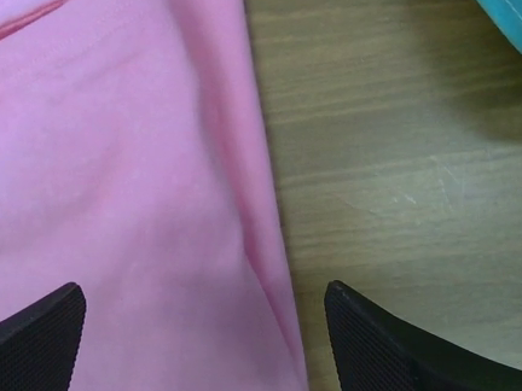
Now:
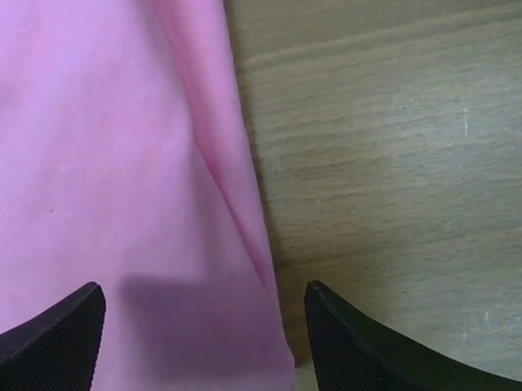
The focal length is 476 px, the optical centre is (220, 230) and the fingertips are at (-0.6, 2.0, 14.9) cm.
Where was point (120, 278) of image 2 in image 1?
[174, 355]
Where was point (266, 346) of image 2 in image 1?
out of view
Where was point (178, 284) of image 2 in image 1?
[225, 362]
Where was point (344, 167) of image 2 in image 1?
[361, 267]
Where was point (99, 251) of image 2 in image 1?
[161, 335]
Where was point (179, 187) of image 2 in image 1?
[229, 283]
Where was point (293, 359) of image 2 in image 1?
out of view
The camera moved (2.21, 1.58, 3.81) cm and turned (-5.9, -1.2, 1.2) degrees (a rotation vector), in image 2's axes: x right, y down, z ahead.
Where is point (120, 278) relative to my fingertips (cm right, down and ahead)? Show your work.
Same point in image 1: (174, 355)
Lens distortion: small
Corrected for the turn = (174, 355) rotated by (5.9, 1.2, -1.2) degrees = (187, 304)
Parallax in x = 187 - 120 = 67 px
Pixels from centre = 187 - 220 = -33 px
Depth = (focal length * move right - pixels from centre * move ahead) / parallax = (476 * 2.21 - (-33) * 3.81) / 67 = (1051.96 - (-125.73)) / 67 = 1177.69 / 67 = 17.6 cm
Right of the camera = (x - centre x) * depth / focal length = (120 - 220) * 17.6 / 476 = -3.7 cm
Down from the camera = (y - centre y) * depth / focal length = (278 - 230) * 17.6 / 476 = 1.8 cm
Offset = (right, down, depth) - fingertips = (-3.7, 1.8, 17.6) - (-0.6, 2.0, 14.9) = (-3.1, -0.2, 2.7) cm
Is that point where the fingertips would close? no
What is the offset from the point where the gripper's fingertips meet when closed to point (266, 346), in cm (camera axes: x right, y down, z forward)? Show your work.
Same point in image 1: out of view, so can't triangulate
Depth: about 16.4 cm
Right of the camera = (x - centre x) * depth / focal length = (266 - 220) * 16.4 / 476 = 1.6 cm
Down from the camera = (y - centre y) * depth / focal length = (346 - 230) * 16.4 / 476 = 4.0 cm
Offset = (right, down, depth) - fingertips = (1.6, 4.0, 16.4) - (-0.6, 2.0, 14.9) = (2.2, 2.0, 1.5) cm
Is that point where the fingertips would close? no
